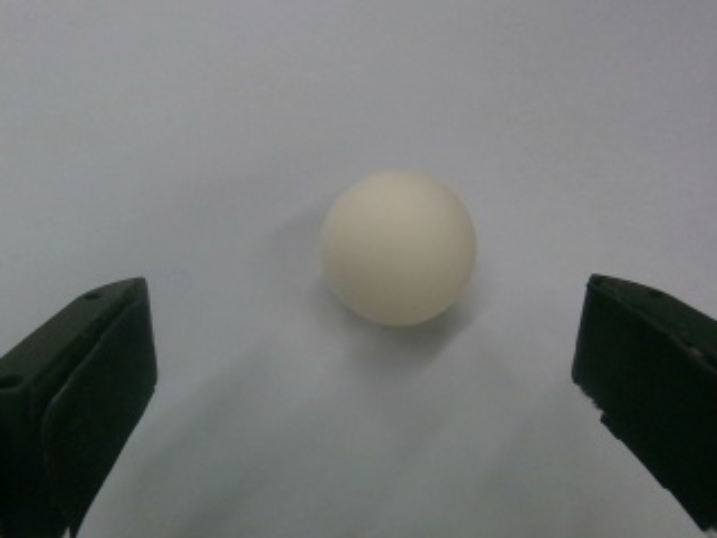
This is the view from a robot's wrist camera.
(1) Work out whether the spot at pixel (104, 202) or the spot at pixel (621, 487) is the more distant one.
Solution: spot at pixel (104, 202)
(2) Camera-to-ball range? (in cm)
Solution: 10.9
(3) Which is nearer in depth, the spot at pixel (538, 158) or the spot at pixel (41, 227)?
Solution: spot at pixel (41, 227)
